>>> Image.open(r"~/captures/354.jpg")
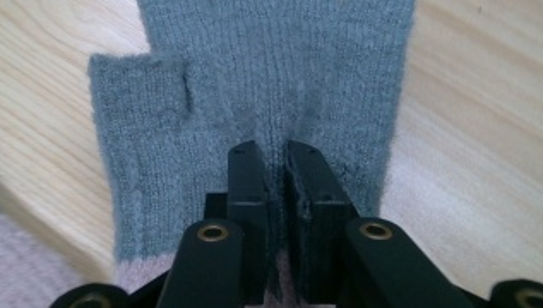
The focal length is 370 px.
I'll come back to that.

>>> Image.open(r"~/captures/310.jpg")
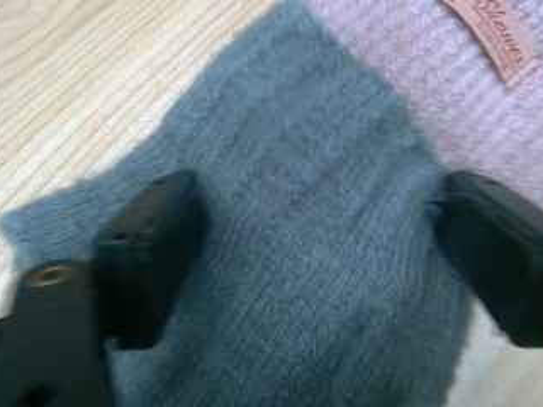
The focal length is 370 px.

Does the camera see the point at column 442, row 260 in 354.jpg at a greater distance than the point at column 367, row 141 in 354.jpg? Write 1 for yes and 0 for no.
1
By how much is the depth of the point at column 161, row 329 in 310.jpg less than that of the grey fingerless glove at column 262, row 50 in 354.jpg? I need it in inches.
1.4 inches
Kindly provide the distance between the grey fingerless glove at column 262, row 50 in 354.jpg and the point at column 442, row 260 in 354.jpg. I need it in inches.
4.6 inches
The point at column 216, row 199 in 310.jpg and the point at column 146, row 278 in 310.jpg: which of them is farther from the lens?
The point at column 216, row 199 in 310.jpg
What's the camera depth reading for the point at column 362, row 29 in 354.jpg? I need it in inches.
4.5 inches
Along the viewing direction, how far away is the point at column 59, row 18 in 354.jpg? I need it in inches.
6.7 inches
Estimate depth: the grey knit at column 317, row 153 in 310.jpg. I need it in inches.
3.9 inches
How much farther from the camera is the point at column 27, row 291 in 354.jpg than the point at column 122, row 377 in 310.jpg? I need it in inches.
1.1 inches
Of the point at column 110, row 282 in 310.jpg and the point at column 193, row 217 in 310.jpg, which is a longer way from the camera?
The point at column 193, row 217 in 310.jpg
